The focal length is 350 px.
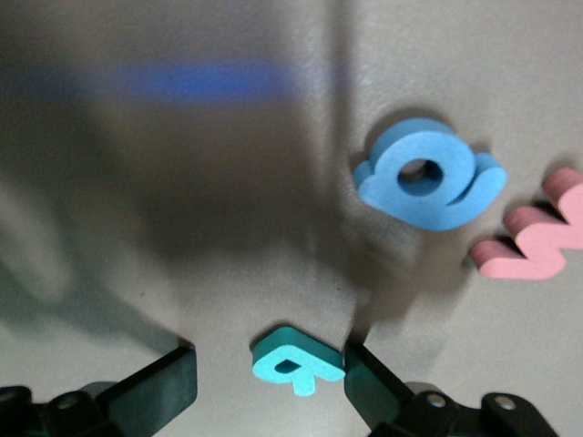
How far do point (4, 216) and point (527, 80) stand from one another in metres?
0.132

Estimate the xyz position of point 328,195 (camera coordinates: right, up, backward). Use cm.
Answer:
(0.9, 0.7, -9.3)

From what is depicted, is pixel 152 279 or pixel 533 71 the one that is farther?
pixel 152 279

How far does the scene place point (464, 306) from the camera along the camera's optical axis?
0.125 meters

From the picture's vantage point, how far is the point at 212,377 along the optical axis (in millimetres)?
147

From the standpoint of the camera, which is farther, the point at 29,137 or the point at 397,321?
the point at 397,321

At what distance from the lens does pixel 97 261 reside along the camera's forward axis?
0.341ft

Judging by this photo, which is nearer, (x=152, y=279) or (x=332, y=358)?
(x=152, y=279)

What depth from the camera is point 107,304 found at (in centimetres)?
11.6

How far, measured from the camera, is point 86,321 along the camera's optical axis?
0.398ft

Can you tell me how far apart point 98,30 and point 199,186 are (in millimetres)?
38

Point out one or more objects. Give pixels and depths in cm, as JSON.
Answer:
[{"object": "blue letter", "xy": [428, 172], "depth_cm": 8.7}, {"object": "small teal letter", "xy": [298, 361], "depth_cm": 12.9}]

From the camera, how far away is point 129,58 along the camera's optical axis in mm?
70

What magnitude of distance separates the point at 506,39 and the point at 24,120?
0.339 feet

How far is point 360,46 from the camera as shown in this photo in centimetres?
7.1

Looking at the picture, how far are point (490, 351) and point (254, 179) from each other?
12.4 centimetres

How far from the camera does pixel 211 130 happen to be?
0.080m

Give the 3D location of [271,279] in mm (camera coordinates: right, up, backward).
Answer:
(-7, -18, -112)
